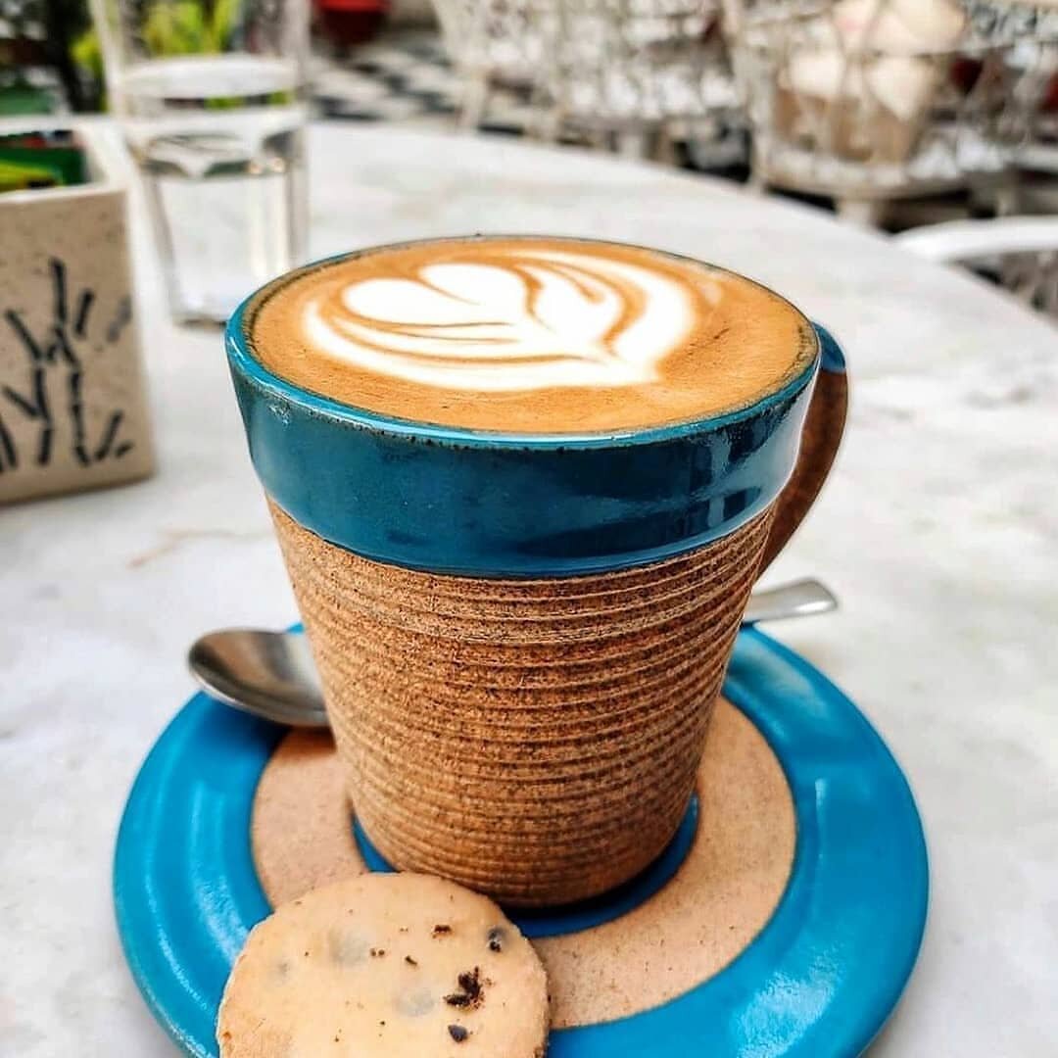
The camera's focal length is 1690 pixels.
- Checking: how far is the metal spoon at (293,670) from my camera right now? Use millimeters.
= 321
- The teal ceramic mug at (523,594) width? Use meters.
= 0.095
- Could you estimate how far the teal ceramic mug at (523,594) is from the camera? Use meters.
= 0.233
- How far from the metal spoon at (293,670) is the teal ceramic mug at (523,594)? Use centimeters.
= 10.0
